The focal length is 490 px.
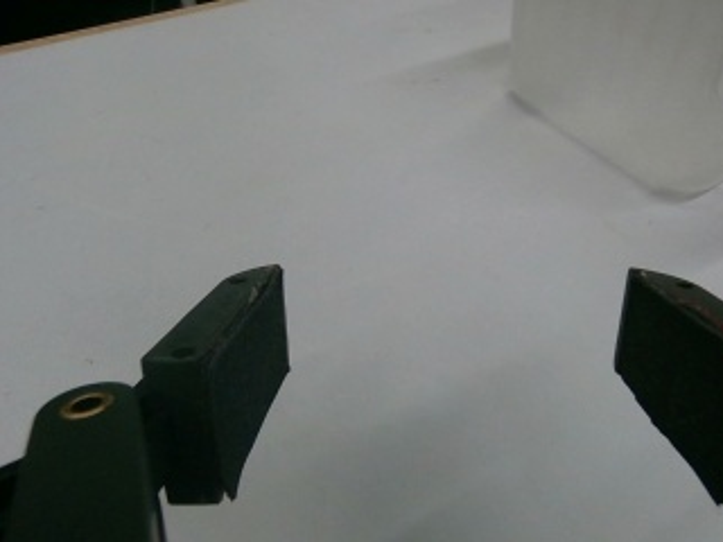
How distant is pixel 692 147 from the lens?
0.633 ft

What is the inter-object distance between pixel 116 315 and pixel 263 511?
0.328ft

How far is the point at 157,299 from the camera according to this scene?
0.664 ft

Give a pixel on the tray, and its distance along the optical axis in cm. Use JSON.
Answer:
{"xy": [672, 91], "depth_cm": 18.8}

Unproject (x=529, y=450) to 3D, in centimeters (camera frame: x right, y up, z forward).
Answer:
(5.3, -5.7, 15.1)

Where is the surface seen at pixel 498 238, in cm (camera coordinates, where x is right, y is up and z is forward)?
(6.0, 1.4, 21.1)

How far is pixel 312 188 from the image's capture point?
0.240 metres

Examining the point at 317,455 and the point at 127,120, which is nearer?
the point at 317,455

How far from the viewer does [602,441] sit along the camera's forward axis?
150mm

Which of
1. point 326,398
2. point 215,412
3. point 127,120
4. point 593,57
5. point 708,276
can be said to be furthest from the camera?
point 127,120

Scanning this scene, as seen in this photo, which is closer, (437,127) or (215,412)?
(215,412)

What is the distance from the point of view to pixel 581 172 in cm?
23.5

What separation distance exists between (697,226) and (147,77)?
32.2 cm

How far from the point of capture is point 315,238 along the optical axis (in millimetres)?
219

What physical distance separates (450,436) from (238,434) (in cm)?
9.6

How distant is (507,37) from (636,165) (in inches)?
6.18

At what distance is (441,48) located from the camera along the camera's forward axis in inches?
12.84

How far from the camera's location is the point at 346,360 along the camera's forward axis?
17.8 cm
